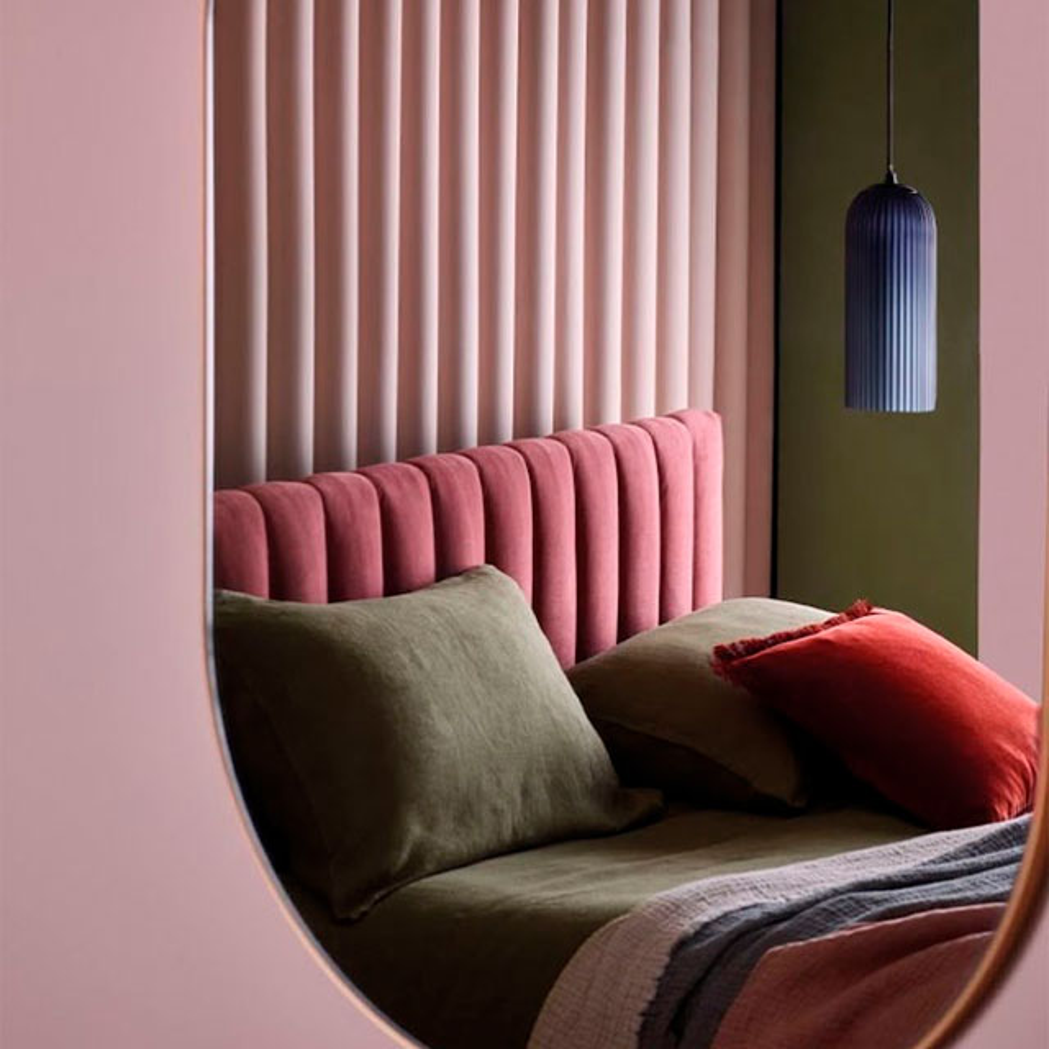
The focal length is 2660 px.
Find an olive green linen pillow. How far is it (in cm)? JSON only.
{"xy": [408, 735], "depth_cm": 439.9}
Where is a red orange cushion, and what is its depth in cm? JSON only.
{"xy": [900, 713], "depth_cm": 393.1}
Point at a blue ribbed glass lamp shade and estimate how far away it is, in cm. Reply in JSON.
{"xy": [890, 300], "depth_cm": 388.5}
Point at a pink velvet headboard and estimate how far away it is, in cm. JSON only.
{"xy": [505, 513], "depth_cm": 445.6}
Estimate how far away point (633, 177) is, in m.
4.315
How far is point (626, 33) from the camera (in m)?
4.329
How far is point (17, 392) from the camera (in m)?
4.616
